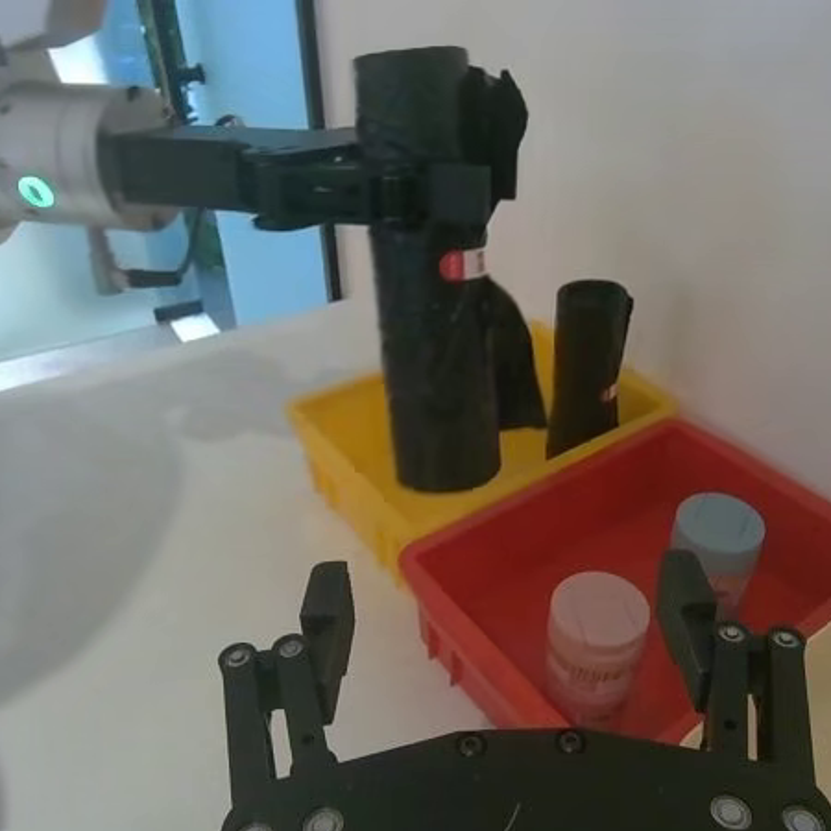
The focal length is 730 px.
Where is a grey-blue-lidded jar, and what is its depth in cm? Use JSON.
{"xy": [717, 525], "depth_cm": 40.8}
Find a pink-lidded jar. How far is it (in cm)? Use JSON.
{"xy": [597, 626], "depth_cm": 35.0}
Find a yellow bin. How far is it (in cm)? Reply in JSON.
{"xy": [344, 423], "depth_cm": 56.0}
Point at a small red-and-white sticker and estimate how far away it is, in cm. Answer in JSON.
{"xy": [462, 266], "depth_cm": 26.5}
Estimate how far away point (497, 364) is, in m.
0.312
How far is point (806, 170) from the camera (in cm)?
40.9
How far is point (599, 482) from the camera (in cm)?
48.7
